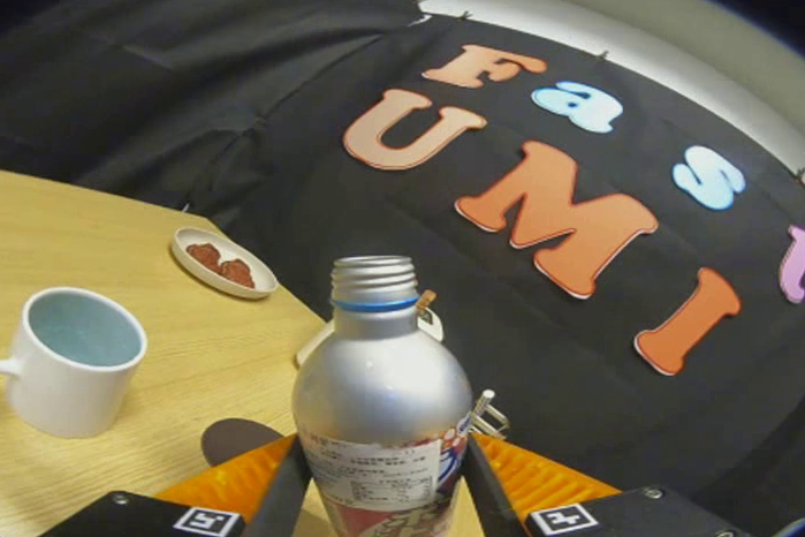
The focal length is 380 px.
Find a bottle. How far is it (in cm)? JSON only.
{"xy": [382, 394], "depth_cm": 10.7}
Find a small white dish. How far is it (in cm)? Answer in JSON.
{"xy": [188, 236], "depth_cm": 51.5}
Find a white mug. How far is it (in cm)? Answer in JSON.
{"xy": [60, 388], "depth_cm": 13.8}
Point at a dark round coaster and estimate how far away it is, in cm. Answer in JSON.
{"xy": [234, 435], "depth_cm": 28.9}
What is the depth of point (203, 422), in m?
0.28
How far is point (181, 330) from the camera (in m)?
0.36
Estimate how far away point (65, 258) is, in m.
0.28
